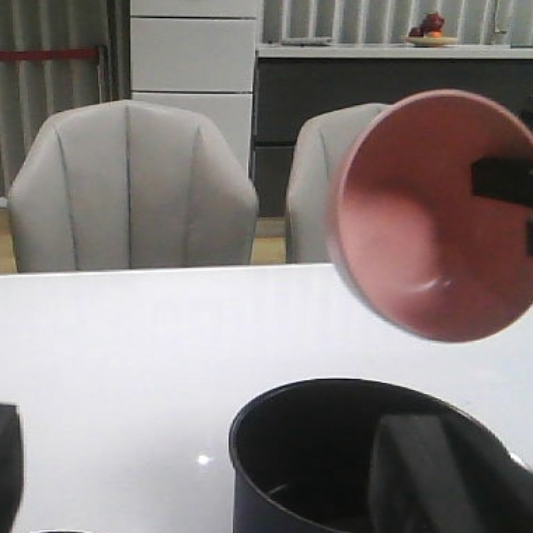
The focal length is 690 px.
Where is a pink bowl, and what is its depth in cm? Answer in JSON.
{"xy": [434, 257], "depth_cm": 39.8}
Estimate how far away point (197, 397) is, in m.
0.650
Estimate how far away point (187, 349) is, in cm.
74.3
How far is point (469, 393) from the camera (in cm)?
66.6
